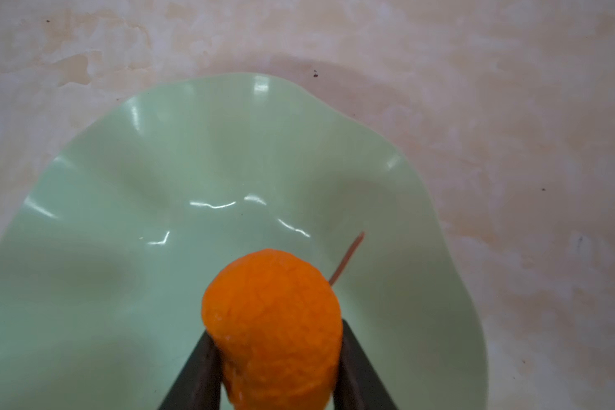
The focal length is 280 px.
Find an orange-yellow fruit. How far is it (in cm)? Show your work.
Pixel: (272, 318)
Opposite edges: (222, 359), (341, 319)
Apparent size = √((341 - 222)² + (359 - 319)²) = 126 px
Physical size ≈ 3.6 cm
Distance from the camera = focal length × physical size / apparent size = 280 × 3.6 / 126 = 8.0 cm
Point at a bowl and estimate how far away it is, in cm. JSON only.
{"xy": [222, 168], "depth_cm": 17.2}
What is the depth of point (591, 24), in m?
0.19
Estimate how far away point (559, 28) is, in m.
0.19
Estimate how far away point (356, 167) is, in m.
0.14
